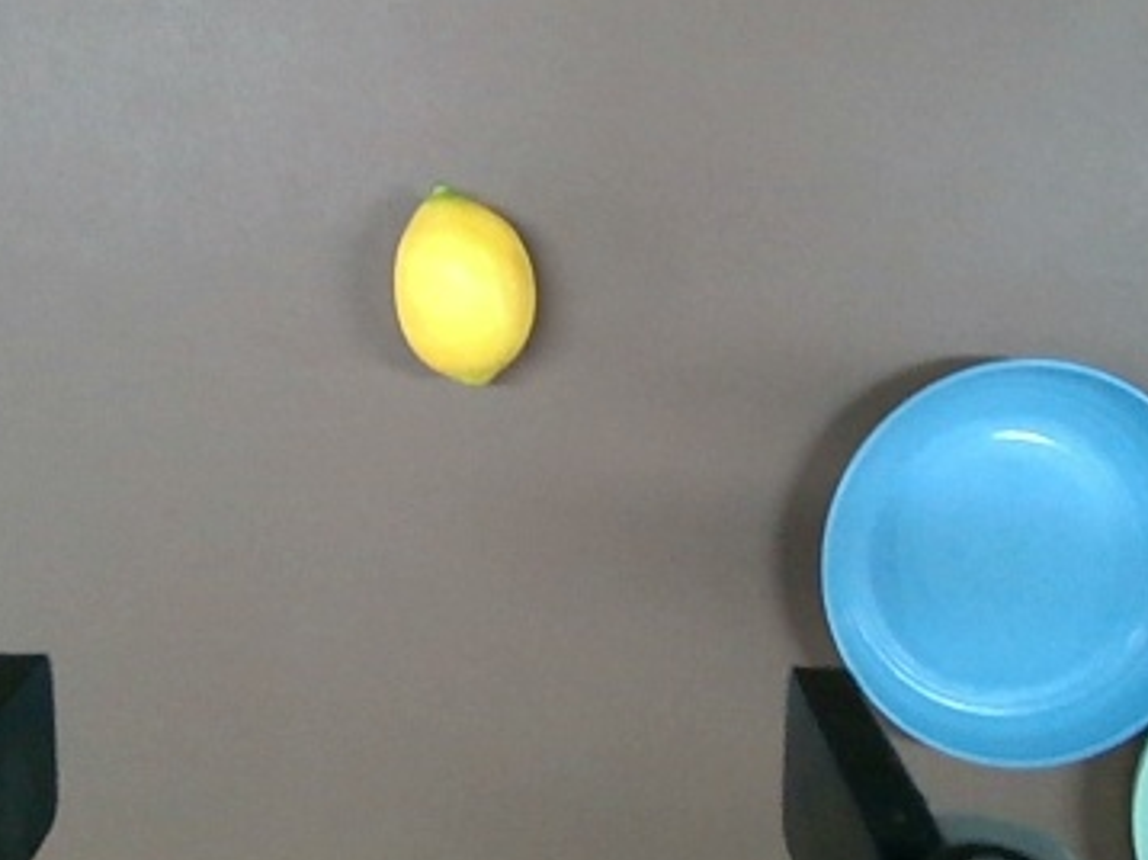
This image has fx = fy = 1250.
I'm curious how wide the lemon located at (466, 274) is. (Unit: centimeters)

~6.9 cm

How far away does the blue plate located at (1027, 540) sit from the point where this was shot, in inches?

~24.0 in

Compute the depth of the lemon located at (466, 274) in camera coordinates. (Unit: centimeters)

~55.6 cm

